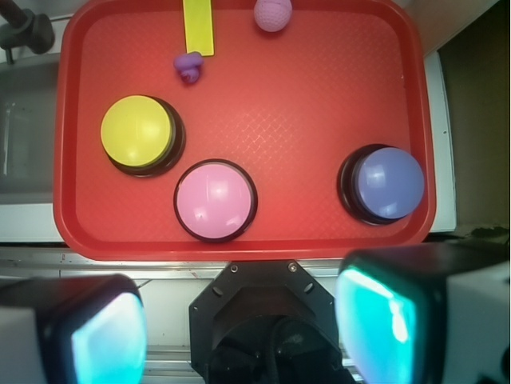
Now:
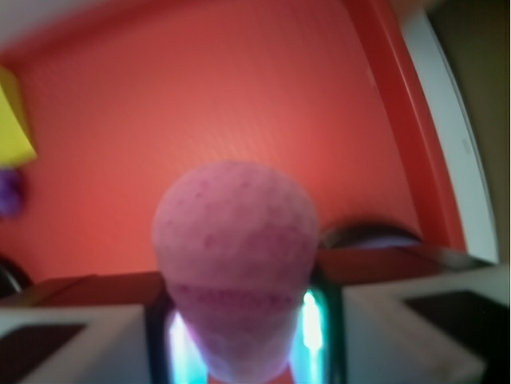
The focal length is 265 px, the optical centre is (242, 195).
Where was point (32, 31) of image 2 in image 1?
out of view
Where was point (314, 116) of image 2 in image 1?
[369, 85]
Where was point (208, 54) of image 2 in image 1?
[324, 36]
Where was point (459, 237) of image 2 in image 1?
[431, 168]
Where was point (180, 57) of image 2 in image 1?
[308, 33]
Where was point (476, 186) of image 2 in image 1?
[446, 151]
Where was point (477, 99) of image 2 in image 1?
[456, 105]
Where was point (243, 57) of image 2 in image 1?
[341, 44]
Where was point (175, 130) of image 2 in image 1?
[296, 68]
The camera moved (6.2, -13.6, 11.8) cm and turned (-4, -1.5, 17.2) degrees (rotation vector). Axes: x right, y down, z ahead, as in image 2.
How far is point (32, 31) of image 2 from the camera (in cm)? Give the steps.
In image 1: out of view, so can't triangulate
Depth by eye ≈ 15.6 cm
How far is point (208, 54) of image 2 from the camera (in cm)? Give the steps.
In image 1: (324, 36)
Lens distortion: too large to triangulate
Depth by eye ≈ 16.2 cm
